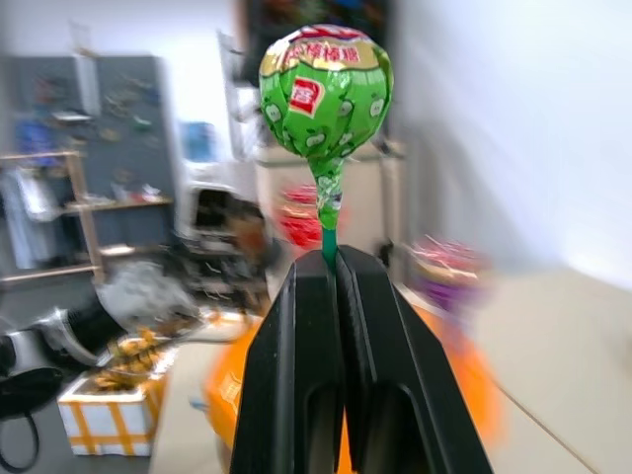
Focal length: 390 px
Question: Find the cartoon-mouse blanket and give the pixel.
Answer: Cartoon-mouse blanket not visible

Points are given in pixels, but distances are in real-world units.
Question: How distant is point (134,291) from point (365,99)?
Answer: 341 mm

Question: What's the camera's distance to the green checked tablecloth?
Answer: Not found

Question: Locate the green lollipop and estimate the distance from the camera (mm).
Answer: (325,96), 94 mm

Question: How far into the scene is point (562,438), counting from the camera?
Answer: 368 mm

